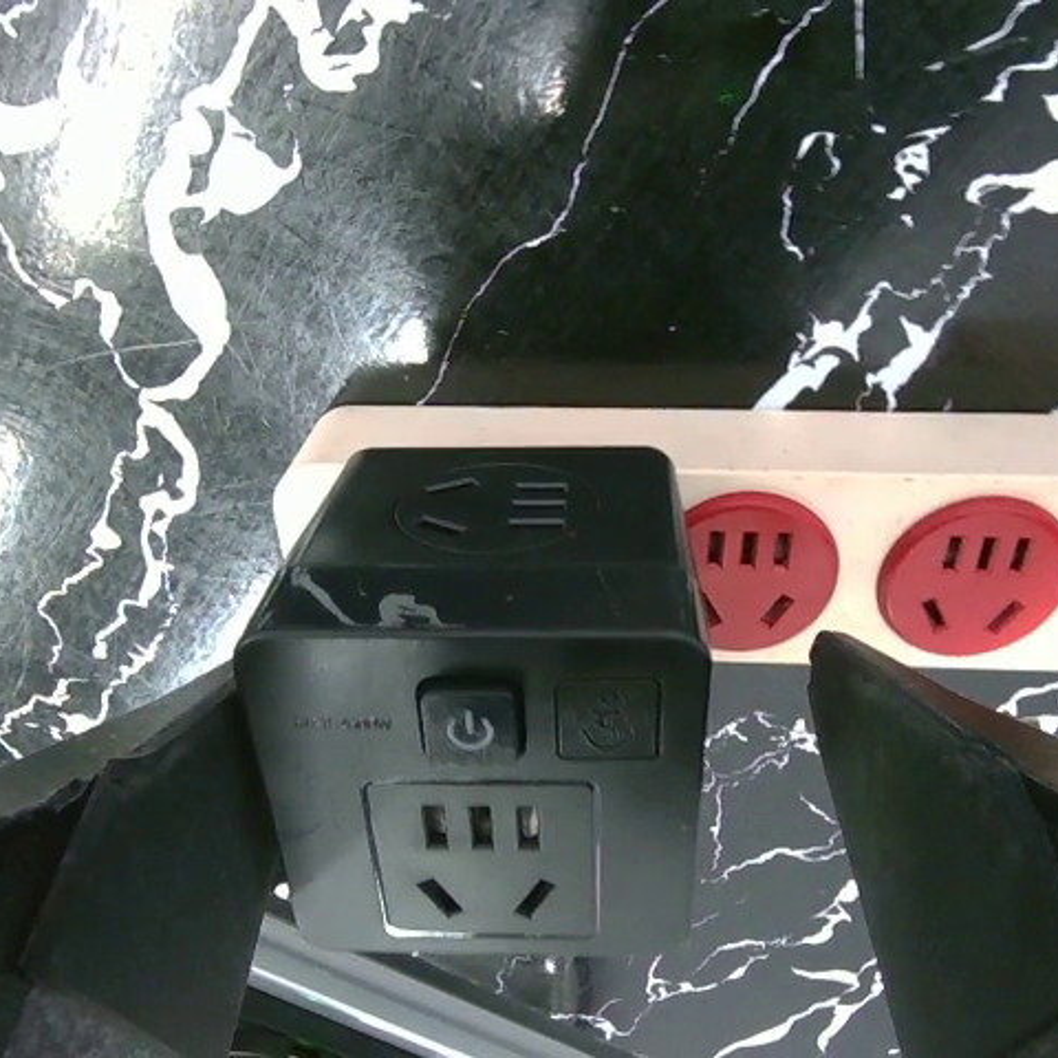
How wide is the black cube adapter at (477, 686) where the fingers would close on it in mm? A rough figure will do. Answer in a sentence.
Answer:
I'd put it at 57 millimeters.
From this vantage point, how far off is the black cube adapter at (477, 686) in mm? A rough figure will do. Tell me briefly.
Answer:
Around 104 millimeters.
